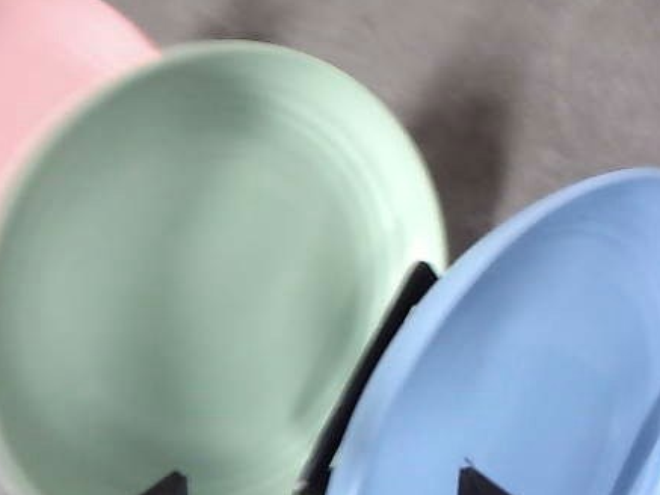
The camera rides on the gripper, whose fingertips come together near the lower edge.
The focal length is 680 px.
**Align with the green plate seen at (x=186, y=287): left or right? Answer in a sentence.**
The answer is left.

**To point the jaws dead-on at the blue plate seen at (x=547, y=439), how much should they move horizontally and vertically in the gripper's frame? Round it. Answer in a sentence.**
Move the gripper 8cm to the right and 4cm down.

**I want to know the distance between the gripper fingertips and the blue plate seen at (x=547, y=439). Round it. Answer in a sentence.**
The gap is 13cm.

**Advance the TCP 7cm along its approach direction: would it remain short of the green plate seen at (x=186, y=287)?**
Yes.

